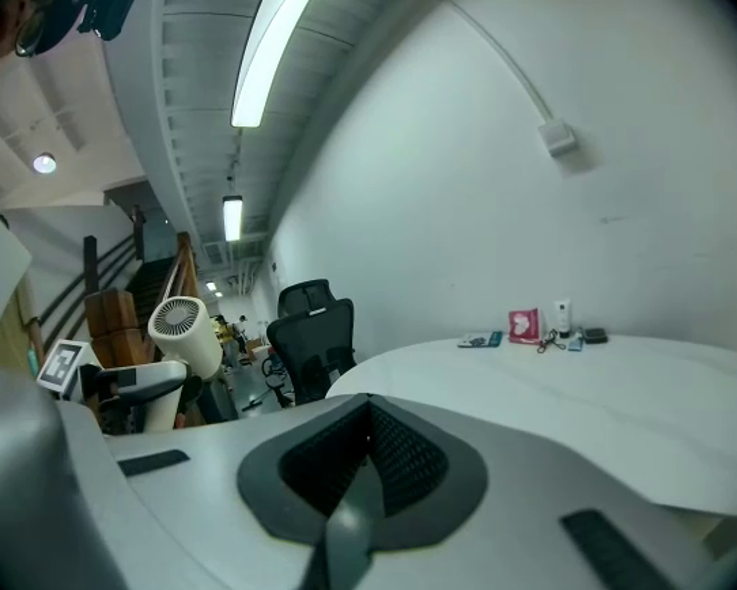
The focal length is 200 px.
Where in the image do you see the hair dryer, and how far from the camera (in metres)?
(182, 333), 0.173 metres

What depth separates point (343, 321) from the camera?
121.0 cm

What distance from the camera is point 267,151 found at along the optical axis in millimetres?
1685

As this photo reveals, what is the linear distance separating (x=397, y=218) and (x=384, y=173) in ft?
0.834

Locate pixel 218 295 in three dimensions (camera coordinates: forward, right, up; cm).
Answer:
(384.6, -323.1, -0.8)

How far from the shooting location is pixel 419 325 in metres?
1.012

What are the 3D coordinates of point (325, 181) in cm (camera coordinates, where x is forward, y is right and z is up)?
(144.1, -32.6, 86.9)

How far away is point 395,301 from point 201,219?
3.133 meters

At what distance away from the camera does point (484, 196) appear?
0.618 m

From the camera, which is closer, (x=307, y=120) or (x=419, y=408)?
(x=419, y=408)

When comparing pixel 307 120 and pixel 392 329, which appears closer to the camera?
pixel 392 329

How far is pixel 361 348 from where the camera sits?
155.0 centimetres

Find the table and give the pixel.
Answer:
(611,388)

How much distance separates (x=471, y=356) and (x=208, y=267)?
4.861m

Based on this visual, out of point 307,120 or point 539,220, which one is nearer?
point 539,220

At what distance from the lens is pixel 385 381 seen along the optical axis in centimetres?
62.6

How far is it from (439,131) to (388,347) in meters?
1.159

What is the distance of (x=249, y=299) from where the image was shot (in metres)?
4.094

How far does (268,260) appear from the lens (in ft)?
12.022
